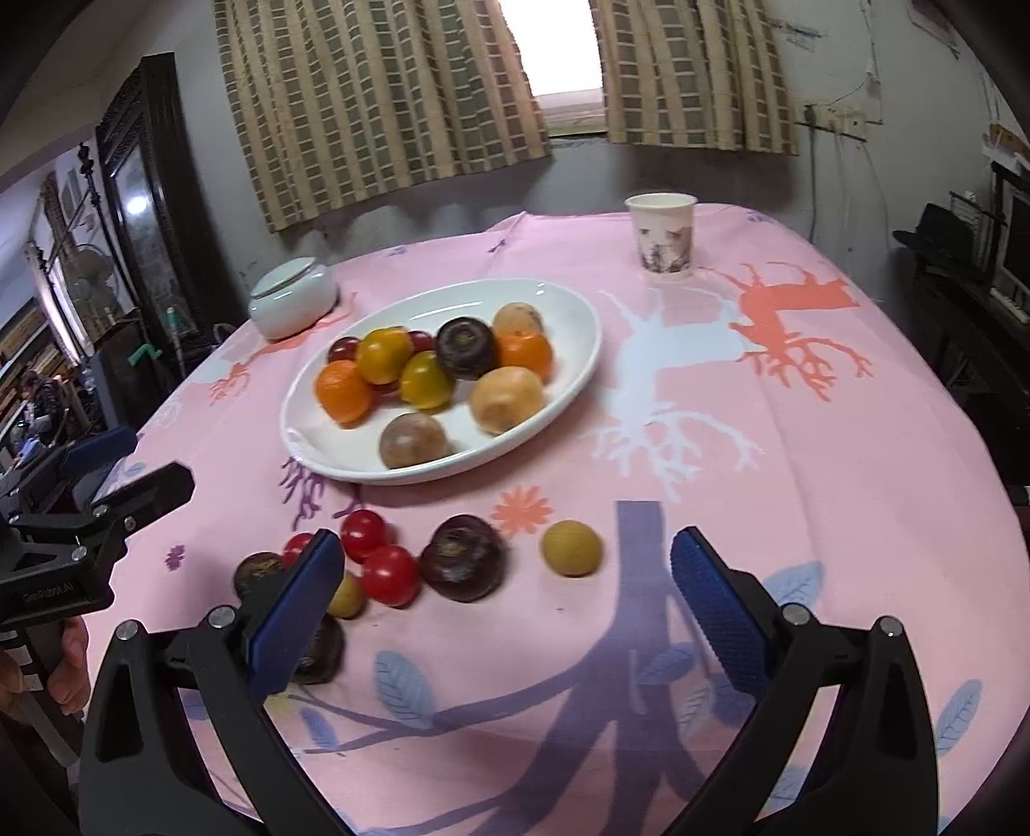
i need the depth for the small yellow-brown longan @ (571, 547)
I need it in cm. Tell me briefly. The small yellow-brown longan @ (571, 547) is at a depth of 16.3 centimetres.
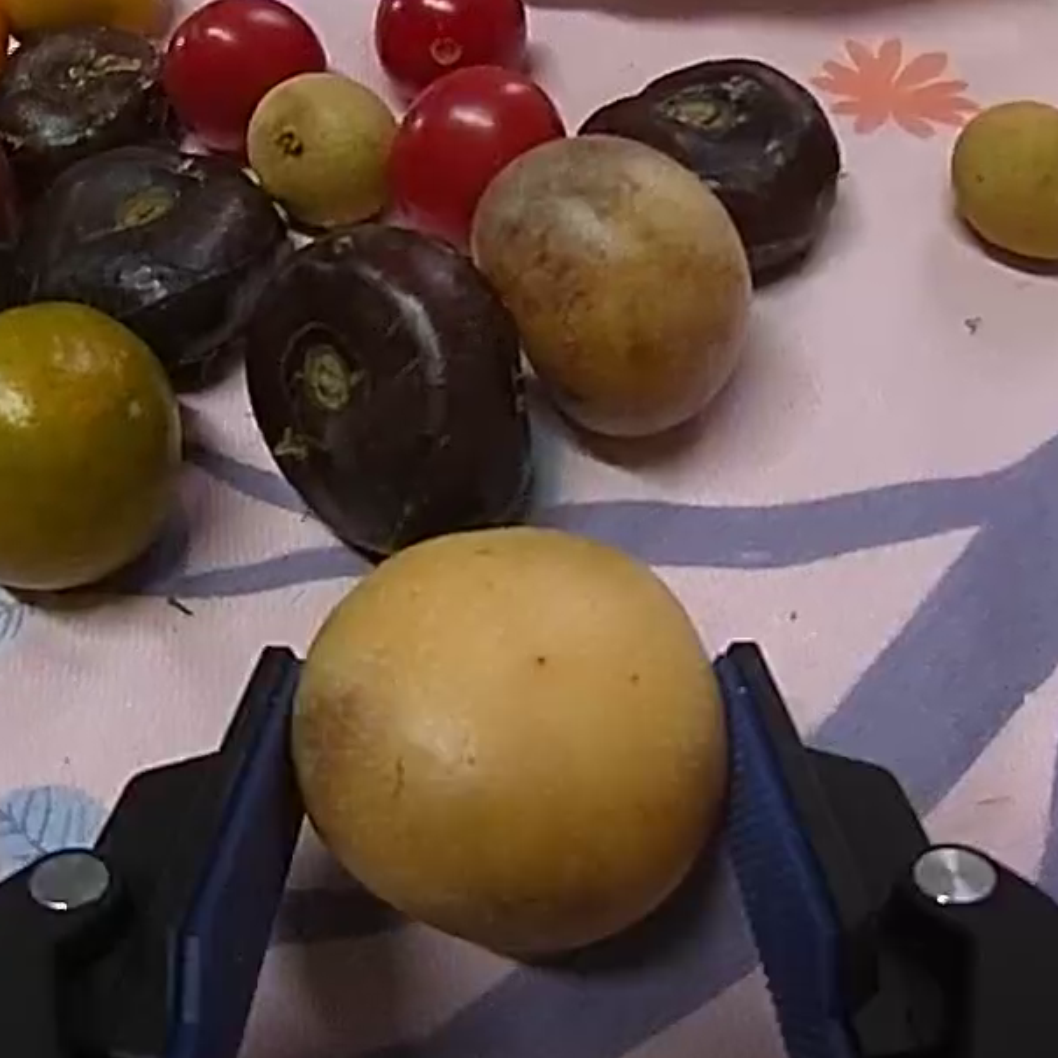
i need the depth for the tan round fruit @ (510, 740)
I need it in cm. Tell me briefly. The tan round fruit @ (510, 740) is at a depth of 9.3 centimetres.
